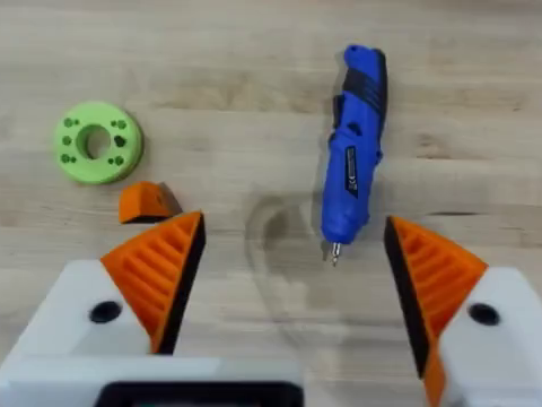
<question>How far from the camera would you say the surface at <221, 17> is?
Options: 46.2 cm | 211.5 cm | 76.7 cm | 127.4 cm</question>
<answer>46.2 cm</answer>
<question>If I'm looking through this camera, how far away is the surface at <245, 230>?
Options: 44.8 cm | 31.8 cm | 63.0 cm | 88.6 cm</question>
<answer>44.8 cm</answer>
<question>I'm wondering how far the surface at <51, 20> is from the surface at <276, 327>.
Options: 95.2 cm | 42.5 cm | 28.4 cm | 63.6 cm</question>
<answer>42.5 cm</answer>
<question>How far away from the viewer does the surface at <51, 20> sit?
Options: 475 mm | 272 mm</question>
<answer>475 mm</answer>
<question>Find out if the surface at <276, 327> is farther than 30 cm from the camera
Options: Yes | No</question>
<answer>Yes</answer>
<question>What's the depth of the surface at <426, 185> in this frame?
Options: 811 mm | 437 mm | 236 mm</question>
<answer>437 mm</answer>
